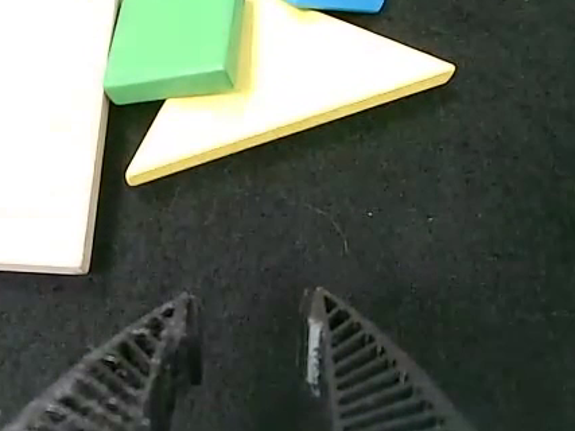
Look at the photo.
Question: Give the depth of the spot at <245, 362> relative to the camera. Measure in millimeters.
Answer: approximately 157 mm

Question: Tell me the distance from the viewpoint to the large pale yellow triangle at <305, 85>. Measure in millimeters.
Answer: approximately 176 mm

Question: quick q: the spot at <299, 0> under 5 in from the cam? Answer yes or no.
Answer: no

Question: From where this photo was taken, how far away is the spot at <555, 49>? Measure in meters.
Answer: approximately 0.195 m

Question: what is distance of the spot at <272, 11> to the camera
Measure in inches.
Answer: approximately 7.2 in

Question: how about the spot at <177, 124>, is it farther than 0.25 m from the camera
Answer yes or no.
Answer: no

